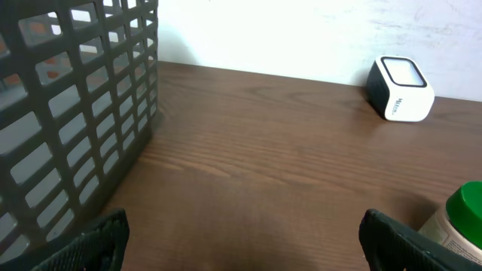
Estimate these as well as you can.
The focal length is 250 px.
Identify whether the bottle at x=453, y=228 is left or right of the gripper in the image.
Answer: right
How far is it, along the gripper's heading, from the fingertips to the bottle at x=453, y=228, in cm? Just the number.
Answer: 8
